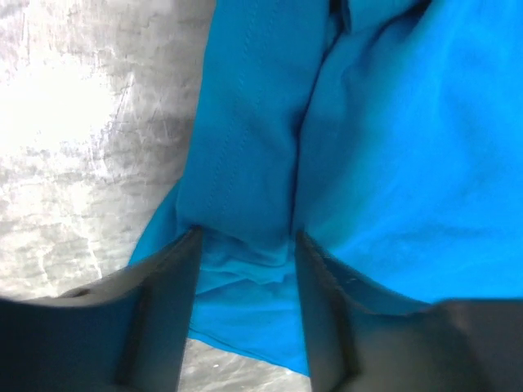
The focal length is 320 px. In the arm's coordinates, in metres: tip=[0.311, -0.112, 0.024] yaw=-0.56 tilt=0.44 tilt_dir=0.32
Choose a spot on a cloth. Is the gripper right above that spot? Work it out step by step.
Cloth: at (358, 122)
Spot straight below the gripper: (247, 236)
Error right in the picture: about 0.035 m
Error up in the picture: about 0.057 m
Picture right, in the arm's axes = (cos(yaw), sin(yaw)) = (cos(-0.56), sin(-0.56)) = (0.847, -0.531)
Picture up, in the arm's axes = (-sin(yaw), cos(yaw)) = (0.531, 0.847)
Move = error right * picture right + error up * picture up = 0.035 * (0.847, -0.531) + 0.057 * (0.531, 0.847) = (0.060, 0.030) m
New position = tip + move = (0.311, -0.112) + (0.060, 0.030) = (0.371, -0.082) m
Length of the move = sqrt(0.060^2 + 0.030^2) = 0.067 m
Lined up (within 0.02 m)? 0.067 >= 0.02, so no
